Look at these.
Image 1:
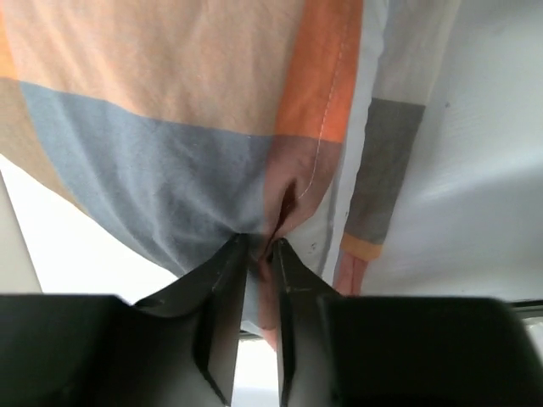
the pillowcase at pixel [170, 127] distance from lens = 11 centimeters
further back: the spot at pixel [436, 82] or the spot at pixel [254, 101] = the spot at pixel [436, 82]
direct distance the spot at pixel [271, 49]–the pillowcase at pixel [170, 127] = 4 centimeters
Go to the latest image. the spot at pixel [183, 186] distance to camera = 12 centimeters
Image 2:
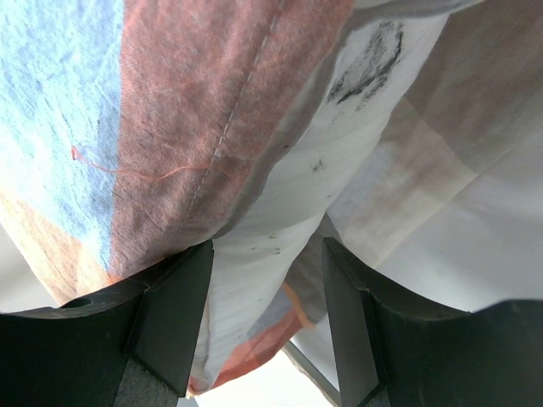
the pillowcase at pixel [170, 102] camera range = 10 centimeters
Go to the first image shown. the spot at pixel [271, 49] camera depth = 11 centimeters
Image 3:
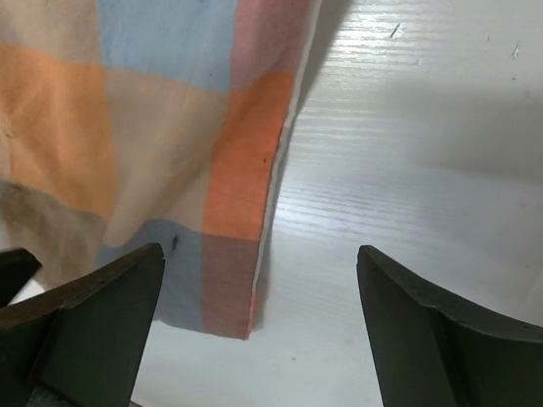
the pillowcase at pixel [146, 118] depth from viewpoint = 22 centimeters
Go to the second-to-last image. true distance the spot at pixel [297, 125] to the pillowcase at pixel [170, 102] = 4 centimeters
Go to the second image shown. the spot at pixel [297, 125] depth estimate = 9 centimeters
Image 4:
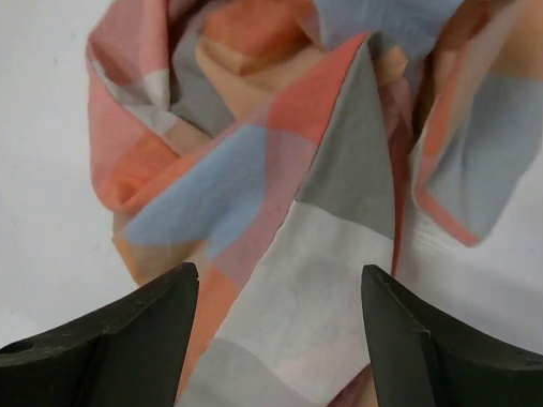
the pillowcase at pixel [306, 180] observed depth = 22 centimeters
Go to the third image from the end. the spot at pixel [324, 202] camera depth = 13 centimeters
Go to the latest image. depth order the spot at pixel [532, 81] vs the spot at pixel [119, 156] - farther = the spot at pixel [119, 156]
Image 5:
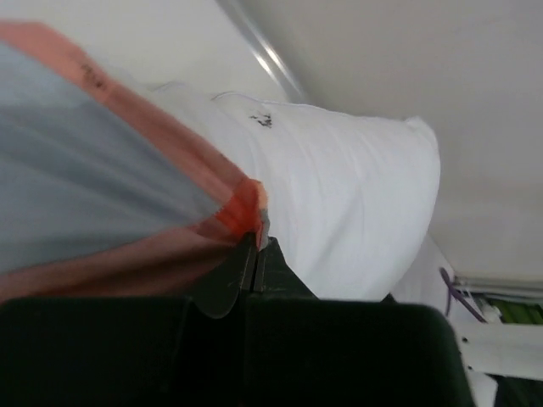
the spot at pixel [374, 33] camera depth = 49 centimeters
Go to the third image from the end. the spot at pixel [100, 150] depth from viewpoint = 25 centimeters
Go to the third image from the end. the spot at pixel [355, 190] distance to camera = 20 centimeters
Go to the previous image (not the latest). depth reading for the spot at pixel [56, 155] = 43 centimeters
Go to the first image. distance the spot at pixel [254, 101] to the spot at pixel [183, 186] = 4 centimeters
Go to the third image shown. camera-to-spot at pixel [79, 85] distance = 23 centimeters
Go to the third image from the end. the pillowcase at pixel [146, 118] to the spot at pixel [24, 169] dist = 13 centimeters
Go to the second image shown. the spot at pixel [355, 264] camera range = 11 centimeters
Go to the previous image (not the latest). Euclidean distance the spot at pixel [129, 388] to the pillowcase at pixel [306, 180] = 14 centimeters
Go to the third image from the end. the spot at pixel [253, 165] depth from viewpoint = 21 centimeters
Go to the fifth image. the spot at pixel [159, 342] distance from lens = 3 centimeters
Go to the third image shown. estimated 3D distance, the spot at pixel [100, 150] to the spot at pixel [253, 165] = 11 centimeters
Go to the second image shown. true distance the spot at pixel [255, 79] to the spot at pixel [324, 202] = 6 centimeters
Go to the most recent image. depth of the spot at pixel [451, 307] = 74 centimeters
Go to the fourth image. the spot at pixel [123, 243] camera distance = 32 centimeters
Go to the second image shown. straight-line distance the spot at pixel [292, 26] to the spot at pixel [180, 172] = 5 centimeters
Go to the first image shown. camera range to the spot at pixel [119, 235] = 15 centimeters
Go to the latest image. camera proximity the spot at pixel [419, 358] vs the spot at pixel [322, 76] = the spot at pixel [419, 358]
